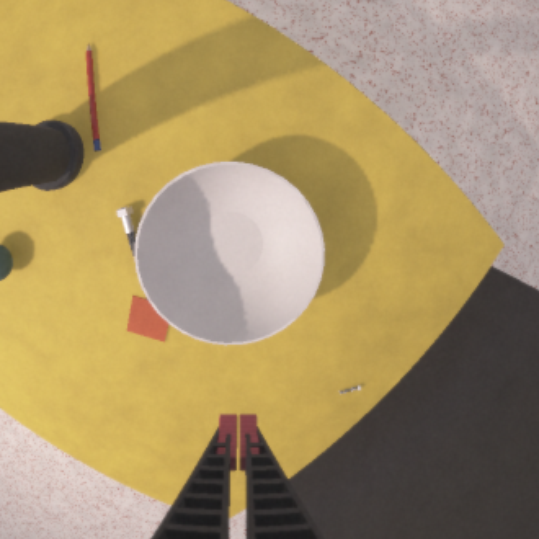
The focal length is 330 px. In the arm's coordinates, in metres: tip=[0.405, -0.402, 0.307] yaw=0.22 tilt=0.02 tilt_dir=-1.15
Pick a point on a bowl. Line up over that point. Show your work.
Bowl: at (229, 253)
Spot straight below the gripper: (237, 246)
Offset right in the picture: about -0.009 m
Offset up in the picture: about -0.009 m
Picture right, in the arm's axes = (cos(yaw), sin(yaw)) = (cos(0.22), sin(0.22)) = (0.976, 0.218)
Picture up, in the arm's axes = (-sin(yaw), cos(yaw)) = (-0.218, 0.976)
Move = offset right * picture right + offset up * picture up = -0.009 * (0.976, 0.218) + (-0.009) * (-0.218, 0.976) = (-0.007, -0.011) m
Goal = tip + move = (0.405, -0.402) + (-0.007, -0.011) = (0.398, -0.413) m
Distance to move = sqrt((-0.007)^2 + (-0.011)^2) = 0.013 m
Lined up before moving (within 0.02 m)? 0.013 < 0.02, so yes
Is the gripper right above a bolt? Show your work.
Bolt: at (128, 226)
Spot straight below the gripper: (237, 246)
Offset right in the picture: about -0.129 m
Offset up in the picture: about 0.028 m
Picture right, in the arm's axes = (cos(yaw), sin(yaw)) = (cos(0.22), sin(0.22)) = (0.976, 0.218)
Picture up, in the arm's axes = (-sin(yaw), cos(yaw)) = (-0.218, 0.976)
Move = offset right * picture right + offset up * picture up = -0.129 * (0.976, 0.218) + 0.028 * (-0.218, 0.976) = (-0.132, -0.001) m
Goal = tip + move = (0.405, -0.402) + (-0.132, -0.001) = (0.273, -0.403) m
Distance to move = sqrt((-0.132)^2 + (-0.001)^2) = 0.132 m
Lined up (within 0.02 m)? 0.132 >= 0.02, so no
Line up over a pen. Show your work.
Pen: at (92, 100)
Spot straight below the gripper: (237, 246)
Offset right in the picture: about -0.174 m
Offset up in the picture: about 0.184 m
Picture right, in the arm's axes = (cos(yaw), sin(yaw)) = (cos(0.22), sin(0.22)) = (0.976, 0.218)
Picture up, in the arm's axes = (-sin(yaw), cos(yaw)) = (-0.218, 0.976)
Move = offset right * picture right + offset up * picture up = -0.174 * (0.976, 0.218) + 0.184 * (-0.218, 0.976) = (-0.210, 0.142) m
Goal = tip + move = (0.405, -0.402) + (-0.210, 0.142) = (0.195, -0.260) m
Distance to move = sqrt((-0.210)^2 + 0.142^2) = 0.254 m
Lined up before moving (within 0.02 m)? 0.254 >= 0.02, so no
